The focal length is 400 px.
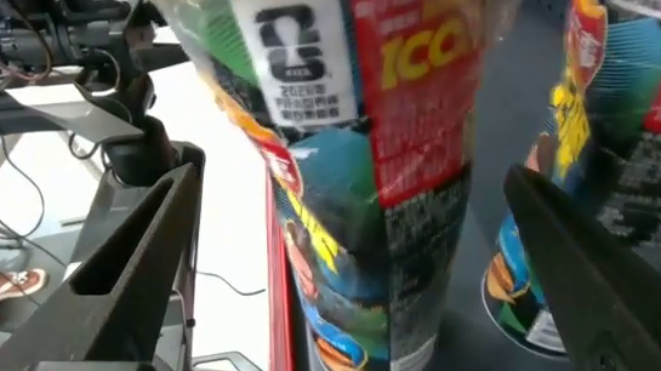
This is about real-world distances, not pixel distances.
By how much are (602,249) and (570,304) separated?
1.5 cm

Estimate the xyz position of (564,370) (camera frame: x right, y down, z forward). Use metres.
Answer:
(0.117, 0.093, 0.200)

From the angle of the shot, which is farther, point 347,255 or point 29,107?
point 29,107

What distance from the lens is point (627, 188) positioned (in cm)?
11.3

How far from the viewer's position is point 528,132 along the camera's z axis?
32.4 cm

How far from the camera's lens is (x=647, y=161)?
0.105m

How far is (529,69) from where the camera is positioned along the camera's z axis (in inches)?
14.82

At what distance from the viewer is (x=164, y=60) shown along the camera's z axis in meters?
0.422

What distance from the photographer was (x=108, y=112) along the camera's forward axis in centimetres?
44.5

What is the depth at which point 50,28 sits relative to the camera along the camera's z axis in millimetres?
394

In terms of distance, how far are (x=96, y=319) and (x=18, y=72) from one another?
0.476m

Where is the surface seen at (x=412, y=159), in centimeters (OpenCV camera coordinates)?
(1.9, -0.6, 9.2)

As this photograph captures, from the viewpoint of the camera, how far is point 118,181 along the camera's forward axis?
541mm

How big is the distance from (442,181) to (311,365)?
0.156 meters

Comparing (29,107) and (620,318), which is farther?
(29,107)

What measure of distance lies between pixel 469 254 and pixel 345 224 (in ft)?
0.583

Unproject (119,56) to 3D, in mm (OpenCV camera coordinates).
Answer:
(-222, -136, 411)

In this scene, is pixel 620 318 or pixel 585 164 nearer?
pixel 620 318

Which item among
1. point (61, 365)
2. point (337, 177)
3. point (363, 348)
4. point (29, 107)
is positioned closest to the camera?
point (61, 365)

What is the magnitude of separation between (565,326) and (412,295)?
0.047 meters

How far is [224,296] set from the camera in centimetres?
120.5

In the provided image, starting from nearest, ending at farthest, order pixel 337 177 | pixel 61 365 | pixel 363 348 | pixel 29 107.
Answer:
pixel 61 365, pixel 337 177, pixel 363 348, pixel 29 107

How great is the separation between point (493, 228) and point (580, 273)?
18.8cm
